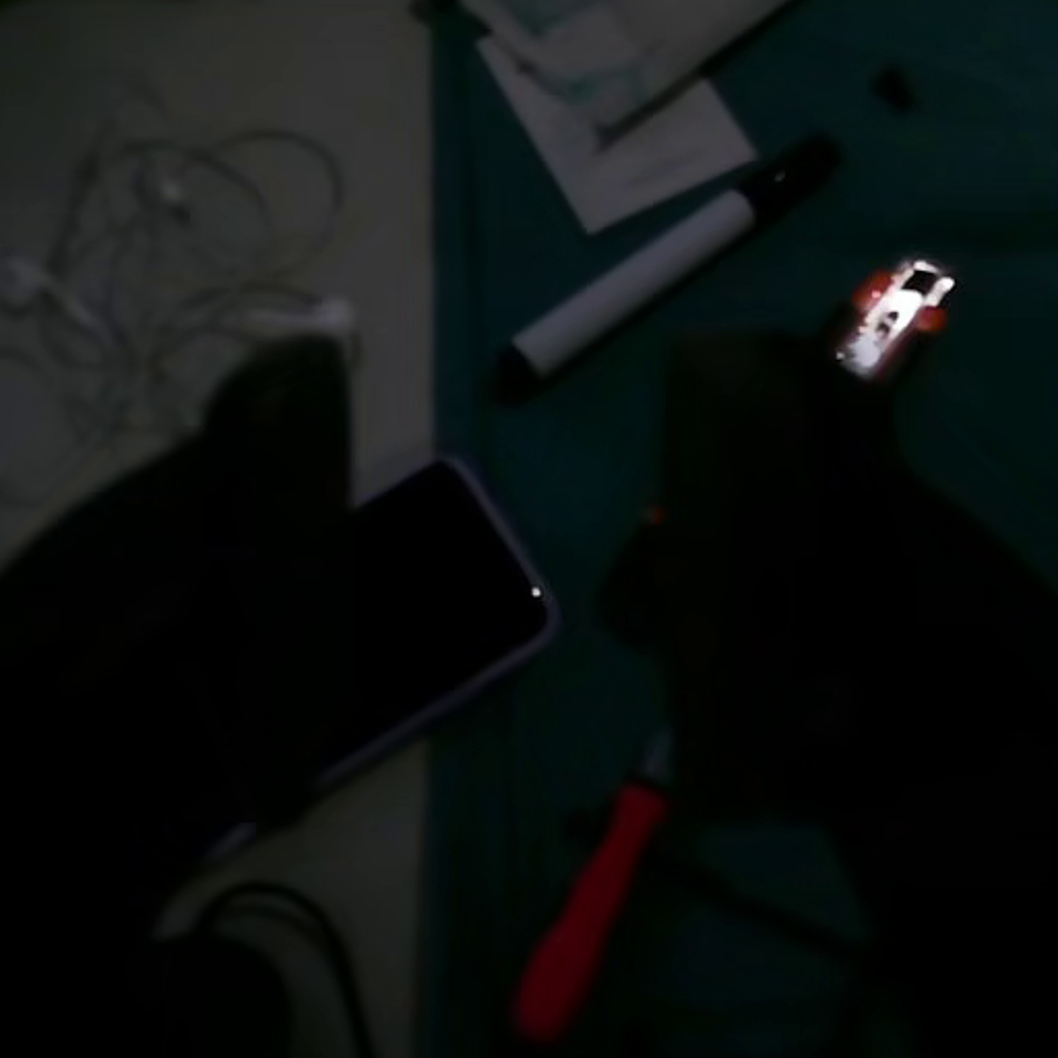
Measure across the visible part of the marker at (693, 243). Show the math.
Real size ≈ 14.5 cm
Opposite edges: (502, 377), (834, 145)
Apparent size = √((834 - 502)² + (377 - 145)²) = 405 px
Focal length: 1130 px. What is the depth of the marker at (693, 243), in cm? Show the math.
Depth = focal length · real size / apparent size = 1130 · 14.5 / 405 = 40.5 cm
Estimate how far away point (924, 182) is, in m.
0.40
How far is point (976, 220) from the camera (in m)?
0.40
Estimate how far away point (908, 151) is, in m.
0.41
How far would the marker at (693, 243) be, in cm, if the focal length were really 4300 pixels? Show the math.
Depth = focal length · real size / apparent size = 4300 · 14.5 / 405 = 154.0 cm
